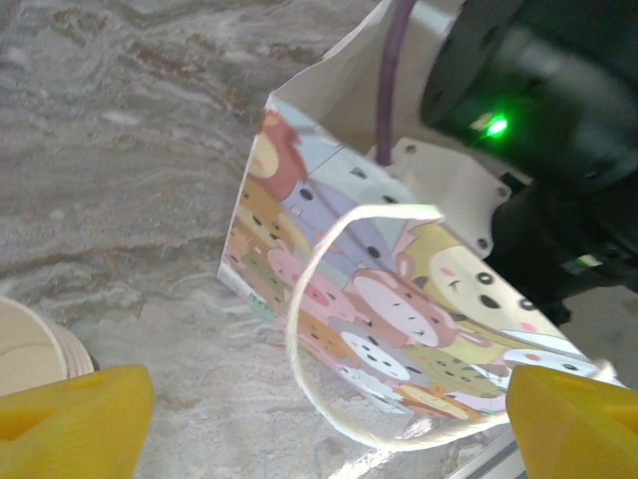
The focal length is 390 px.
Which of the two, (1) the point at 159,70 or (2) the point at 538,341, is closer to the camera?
(2) the point at 538,341

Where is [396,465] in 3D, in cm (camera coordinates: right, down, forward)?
(6.8, 21.3, 36.7)

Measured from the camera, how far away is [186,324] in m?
0.349

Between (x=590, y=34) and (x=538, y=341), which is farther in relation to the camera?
(x=538, y=341)

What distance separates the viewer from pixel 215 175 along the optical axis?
40.3cm

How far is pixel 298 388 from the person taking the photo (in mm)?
362

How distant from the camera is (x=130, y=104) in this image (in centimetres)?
39.8

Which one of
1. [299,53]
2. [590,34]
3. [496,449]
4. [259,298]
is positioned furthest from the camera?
[299,53]

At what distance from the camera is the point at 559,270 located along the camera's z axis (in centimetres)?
17.2

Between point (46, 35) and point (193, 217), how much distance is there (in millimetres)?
242

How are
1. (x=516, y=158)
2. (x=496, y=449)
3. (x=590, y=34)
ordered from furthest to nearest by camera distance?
1. (x=496, y=449)
2. (x=516, y=158)
3. (x=590, y=34)

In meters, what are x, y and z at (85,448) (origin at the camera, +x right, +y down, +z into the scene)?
(-0.043, 0.038, 0.070)

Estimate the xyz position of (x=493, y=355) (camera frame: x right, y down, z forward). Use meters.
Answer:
(0.073, 0.050, 0.168)

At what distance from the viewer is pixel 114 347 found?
32.6cm

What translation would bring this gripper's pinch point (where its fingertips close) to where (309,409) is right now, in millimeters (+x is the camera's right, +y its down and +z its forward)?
(-15, 121, 266)

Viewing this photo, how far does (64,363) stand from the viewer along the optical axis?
0.548 feet

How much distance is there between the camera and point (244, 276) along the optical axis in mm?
309

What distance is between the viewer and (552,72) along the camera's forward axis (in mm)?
104

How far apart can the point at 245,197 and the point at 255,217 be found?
0.050ft

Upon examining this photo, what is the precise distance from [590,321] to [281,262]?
17.40 inches

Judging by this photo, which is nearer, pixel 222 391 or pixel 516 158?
pixel 516 158

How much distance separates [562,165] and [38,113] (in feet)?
1.424

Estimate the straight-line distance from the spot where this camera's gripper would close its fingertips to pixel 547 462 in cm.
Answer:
4.7

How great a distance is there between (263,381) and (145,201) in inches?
7.99

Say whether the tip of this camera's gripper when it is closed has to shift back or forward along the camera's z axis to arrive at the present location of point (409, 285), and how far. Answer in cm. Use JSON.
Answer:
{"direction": "forward", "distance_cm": 7.3}

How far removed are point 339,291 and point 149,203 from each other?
9.67 inches

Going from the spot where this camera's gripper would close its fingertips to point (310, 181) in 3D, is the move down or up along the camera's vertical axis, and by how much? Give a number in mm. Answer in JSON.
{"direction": "up", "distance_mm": 58}
